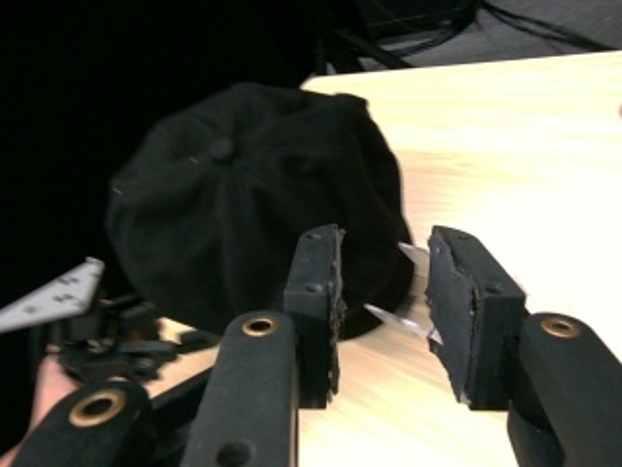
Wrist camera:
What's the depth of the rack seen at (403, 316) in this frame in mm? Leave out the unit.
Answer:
402
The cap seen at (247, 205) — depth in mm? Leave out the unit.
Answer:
251
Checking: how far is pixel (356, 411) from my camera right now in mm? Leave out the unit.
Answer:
388
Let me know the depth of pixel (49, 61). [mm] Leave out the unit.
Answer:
898
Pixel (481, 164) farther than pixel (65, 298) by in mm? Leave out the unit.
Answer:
65
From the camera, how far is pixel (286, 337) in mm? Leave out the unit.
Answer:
70
